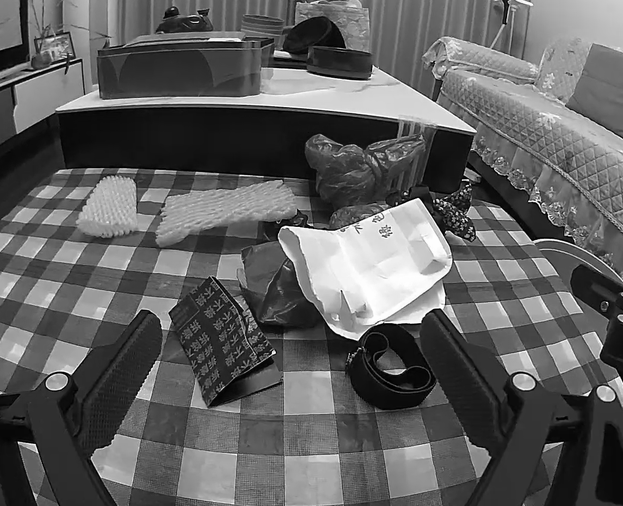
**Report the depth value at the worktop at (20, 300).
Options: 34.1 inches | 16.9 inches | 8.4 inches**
8.4 inches

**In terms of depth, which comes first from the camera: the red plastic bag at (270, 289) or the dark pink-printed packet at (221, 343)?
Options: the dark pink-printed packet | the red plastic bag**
the dark pink-printed packet

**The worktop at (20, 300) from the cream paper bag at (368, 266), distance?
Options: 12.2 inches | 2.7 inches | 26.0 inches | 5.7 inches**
12.2 inches

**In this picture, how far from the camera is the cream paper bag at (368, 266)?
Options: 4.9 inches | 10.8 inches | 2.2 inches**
10.8 inches

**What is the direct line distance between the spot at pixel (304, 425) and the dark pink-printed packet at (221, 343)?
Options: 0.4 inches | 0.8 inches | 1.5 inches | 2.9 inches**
2.9 inches

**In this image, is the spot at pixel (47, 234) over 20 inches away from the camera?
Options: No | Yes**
No

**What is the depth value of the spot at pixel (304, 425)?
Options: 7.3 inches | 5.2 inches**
7.3 inches

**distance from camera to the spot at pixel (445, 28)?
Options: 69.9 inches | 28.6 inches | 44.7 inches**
69.9 inches

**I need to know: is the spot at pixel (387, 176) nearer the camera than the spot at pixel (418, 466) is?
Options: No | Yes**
No

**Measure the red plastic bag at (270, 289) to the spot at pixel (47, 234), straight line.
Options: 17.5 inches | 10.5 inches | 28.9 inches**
10.5 inches

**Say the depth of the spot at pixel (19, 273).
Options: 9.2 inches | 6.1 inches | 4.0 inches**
9.2 inches

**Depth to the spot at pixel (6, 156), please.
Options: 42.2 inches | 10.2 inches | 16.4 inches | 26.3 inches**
42.2 inches

